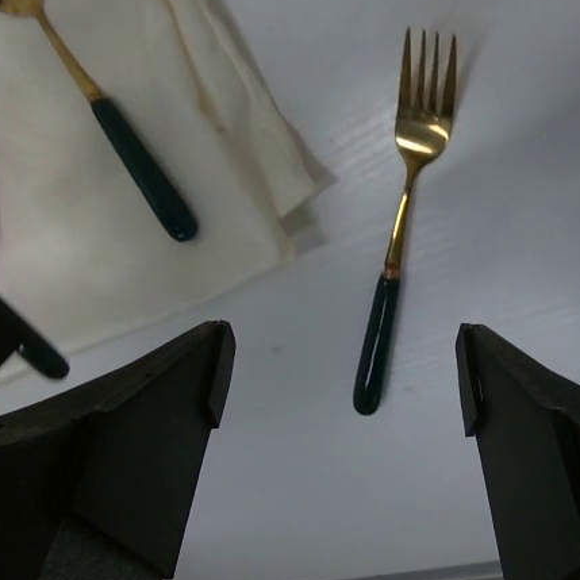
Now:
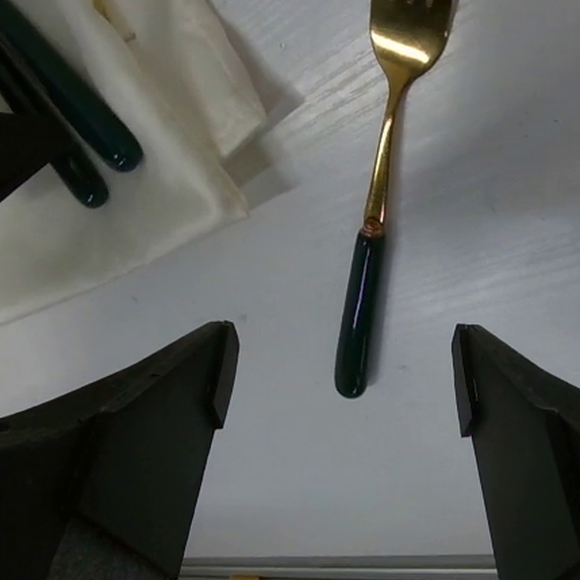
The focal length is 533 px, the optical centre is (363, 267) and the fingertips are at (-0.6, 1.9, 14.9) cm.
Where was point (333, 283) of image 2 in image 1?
[356, 318]
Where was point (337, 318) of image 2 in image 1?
[358, 345]
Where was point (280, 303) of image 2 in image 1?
[311, 335]
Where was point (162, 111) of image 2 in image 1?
[241, 182]
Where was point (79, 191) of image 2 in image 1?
[171, 228]
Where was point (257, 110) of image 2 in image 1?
[308, 183]
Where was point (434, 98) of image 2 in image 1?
[440, 178]
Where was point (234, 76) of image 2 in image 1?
[293, 159]
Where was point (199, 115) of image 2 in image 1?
[264, 186]
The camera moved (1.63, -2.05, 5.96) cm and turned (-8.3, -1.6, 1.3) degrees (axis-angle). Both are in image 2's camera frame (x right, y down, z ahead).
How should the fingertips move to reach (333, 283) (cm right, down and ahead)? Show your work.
Match in image 1: (356, 318)
Lens distortion: small
Without the rotation = (356, 318) rotated by (8.3, 1.6, -1.3) degrees = (371, 241)
Shift in y = 241 − 283 = -42 px
Pixels from centre = 241 − 267 = -26 px
Depth = (focal length × move down − pixels from centre × move ahead) / shift = (533 × (-2.05) − (-26) × 5.96) / (-42) = (-1092.65 − (-154.96)) / (-42) = -937.69 / (-42) = 22.3 cm
Right of the camera = (x − centre x) × depth / focal length = (333 − 363) × 22.3 / 533 = -1.3 cm
Down from the camera = (y − centre y) × depth / focal length = (283 − 267) × 22.3 / 533 = 0.7 cm
From the fingertips = (right, down, depth) − fingertips = (-1.3, 0.7, 22.3) − (-0.6, 1.9, 14.9) = (-0.7, -1.2, 7.4) cm
Between the fingers? no
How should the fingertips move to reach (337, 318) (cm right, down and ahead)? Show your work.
Match in image 1: (358, 345)
Lens distortion: small
Without the rotation = (358, 345) rotated by (8.3, 1.6, -1.3) degrees = (374, 267)
Shift in y = 267 − 318 = -51 px
Pixels from centre = 267 − 267 = 0 px
Depth = (focal length × move down − pixels from centre × move ahead) / shift = (533 × (-2.05) − 0 × 5.96) / (-51) = (-1092.65 − 0) / (-51) = -1092.65 / (-51) = 21.4 cm
Right of the camera = (x − centre x) × depth / focal length = (337 − 363) × 21.4 / 533 = -1.0 cm
Down from the camera = (y − centre y) × depth / focal length = (318 − 267) × 21.4 / 533 = 2.0 cm
From the fingertips = (right, down, depth) − fingertips = (-1.0, 2.0, 21.4) − (-0.6, 1.9, 14.9) = (-0.4, 0.1, 6.5) cm
Between the fingers? no
